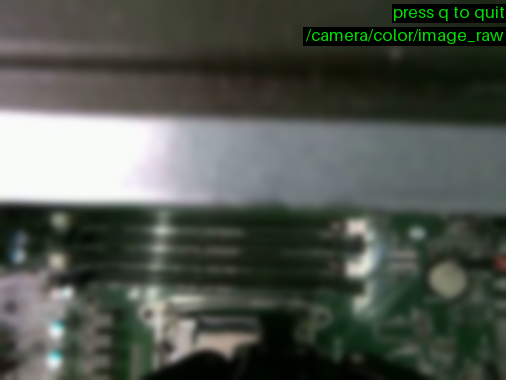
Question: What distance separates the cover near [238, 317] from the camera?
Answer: The depth is 6.5 in.

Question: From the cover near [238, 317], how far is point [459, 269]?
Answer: My estimate is 4.8 in.

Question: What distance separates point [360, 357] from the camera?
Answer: Somewhere near 4.0 in.

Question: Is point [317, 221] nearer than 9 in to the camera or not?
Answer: Yes.

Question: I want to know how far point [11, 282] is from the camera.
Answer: Around 6.6 in.

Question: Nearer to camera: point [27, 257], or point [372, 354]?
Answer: I'd say point [372, 354].

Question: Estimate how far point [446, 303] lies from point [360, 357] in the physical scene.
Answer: Just about 3.9 in.

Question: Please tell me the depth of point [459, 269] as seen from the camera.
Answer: Estimated at 6.5 in.

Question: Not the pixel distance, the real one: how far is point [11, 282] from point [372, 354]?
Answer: Best guess: 7.2 in.

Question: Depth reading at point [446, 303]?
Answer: 6.7 in, roughly.

